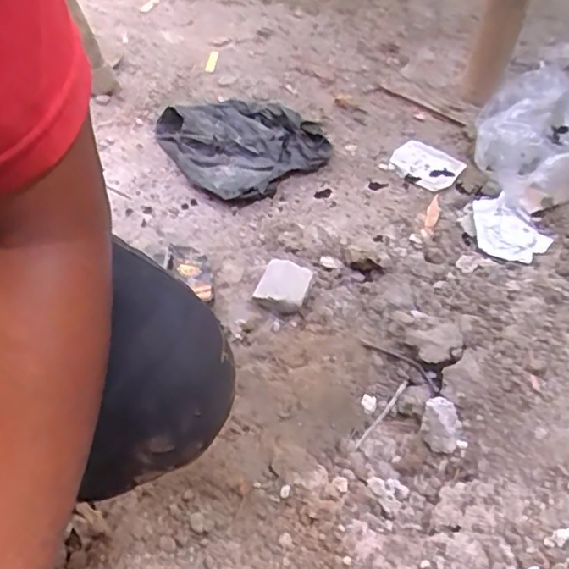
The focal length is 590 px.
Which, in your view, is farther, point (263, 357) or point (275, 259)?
point (275, 259)

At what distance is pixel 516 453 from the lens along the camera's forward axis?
614mm

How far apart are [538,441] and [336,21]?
0.866 m

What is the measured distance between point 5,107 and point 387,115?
0.833 m

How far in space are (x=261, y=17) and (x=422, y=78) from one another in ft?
1.177

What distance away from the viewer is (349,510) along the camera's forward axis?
1.903 feet

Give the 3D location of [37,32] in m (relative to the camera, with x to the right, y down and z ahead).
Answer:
(-0.102, -0.104, 0.245)

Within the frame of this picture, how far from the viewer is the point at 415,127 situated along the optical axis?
100.4 centimetres

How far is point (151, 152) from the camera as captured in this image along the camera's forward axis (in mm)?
924

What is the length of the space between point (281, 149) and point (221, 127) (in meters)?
0.102

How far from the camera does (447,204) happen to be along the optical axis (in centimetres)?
89.0

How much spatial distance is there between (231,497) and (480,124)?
26.95 inches

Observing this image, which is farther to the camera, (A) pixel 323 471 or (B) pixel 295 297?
(B) pixel 295 297

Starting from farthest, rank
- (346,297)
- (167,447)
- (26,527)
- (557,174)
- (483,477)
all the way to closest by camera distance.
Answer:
(557,174)
(346,297)
(483,477)
(167,447)
(26,527)

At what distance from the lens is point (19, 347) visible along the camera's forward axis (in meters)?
0.276

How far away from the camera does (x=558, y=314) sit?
0.720 metres

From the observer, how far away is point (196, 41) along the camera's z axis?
1.097m

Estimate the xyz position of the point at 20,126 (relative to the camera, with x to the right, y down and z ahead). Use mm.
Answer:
(-112, -67, 253)

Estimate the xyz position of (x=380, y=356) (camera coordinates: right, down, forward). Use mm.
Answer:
(113, 84, 695)

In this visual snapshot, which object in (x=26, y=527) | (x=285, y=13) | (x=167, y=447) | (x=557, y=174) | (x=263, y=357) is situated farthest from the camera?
(x=285, y=13)

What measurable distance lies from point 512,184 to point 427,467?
46.1 cm

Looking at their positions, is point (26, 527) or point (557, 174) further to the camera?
point (557, 174)

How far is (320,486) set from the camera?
0.588 metres
